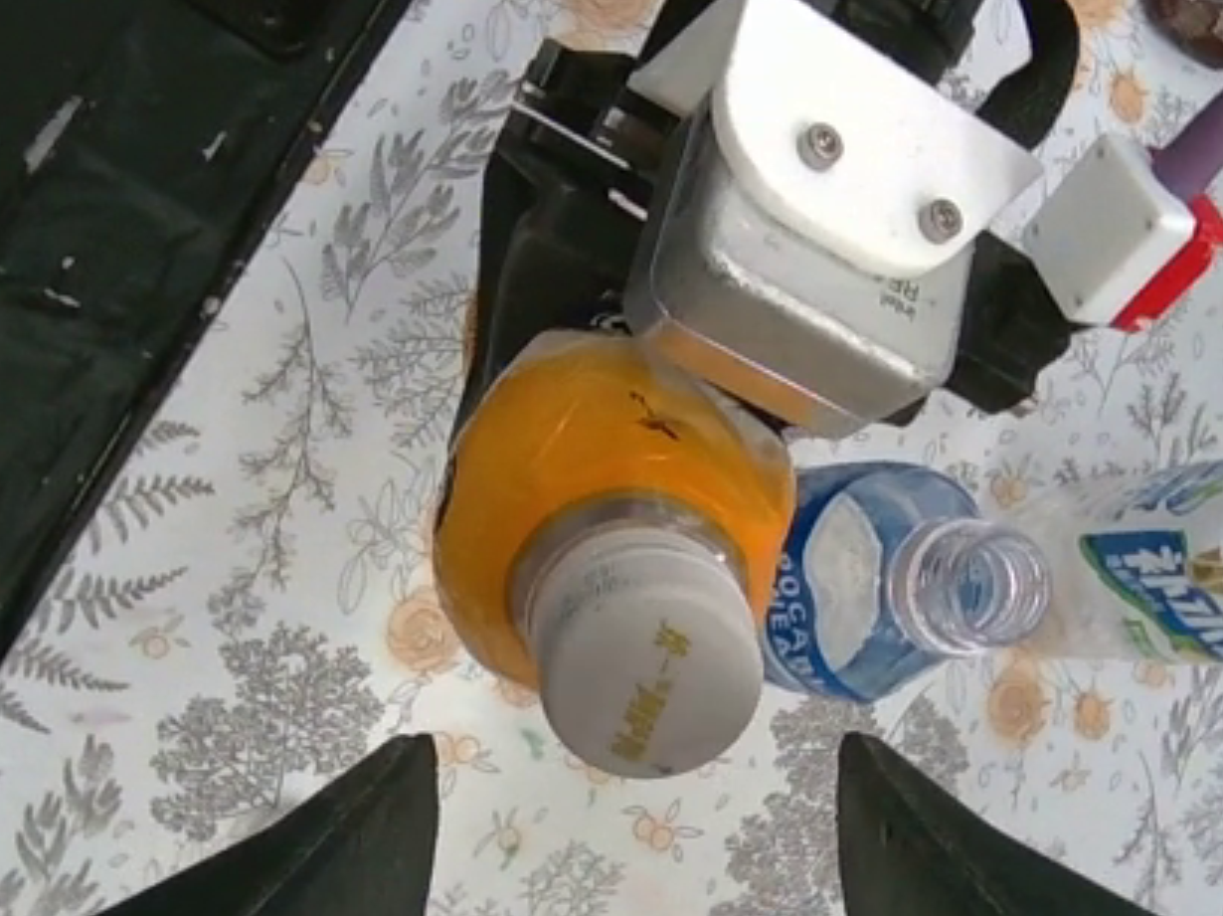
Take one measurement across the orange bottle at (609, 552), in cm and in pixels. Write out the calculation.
True size: about 5.3 cm
Edge pixels: (440, 522), (775, 582)
Apparent size = sqrt((775 - 440)^2 + (582 - 522)^2) = 340 px
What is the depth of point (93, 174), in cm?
38.9
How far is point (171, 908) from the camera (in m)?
0.09
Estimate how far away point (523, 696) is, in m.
0.43
